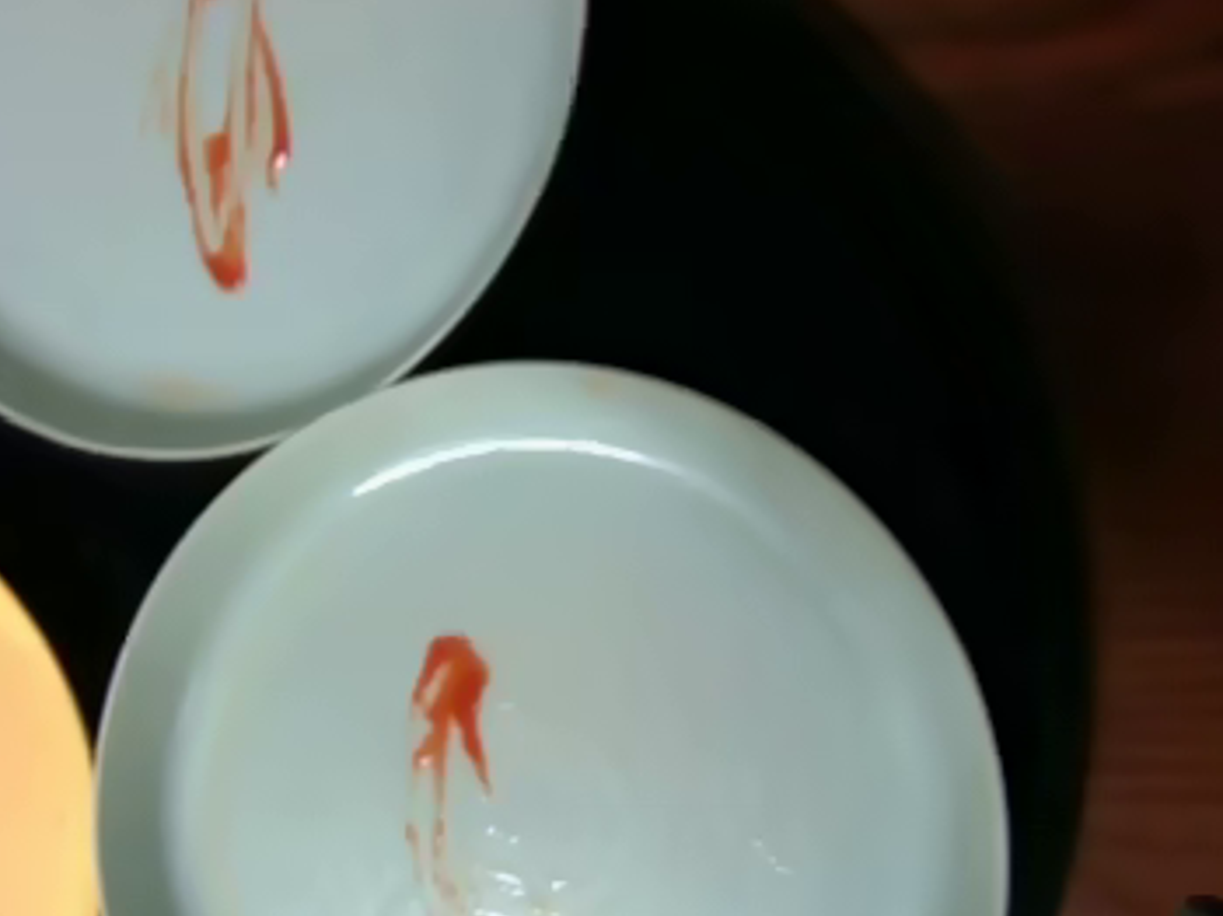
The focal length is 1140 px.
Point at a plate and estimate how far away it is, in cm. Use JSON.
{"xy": [553, 809], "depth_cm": 24.0}
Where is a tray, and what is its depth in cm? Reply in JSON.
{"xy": [756, 256], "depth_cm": 23.6}
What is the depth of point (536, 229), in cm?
24.7
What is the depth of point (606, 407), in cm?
22.7
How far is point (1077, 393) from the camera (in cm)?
22.6
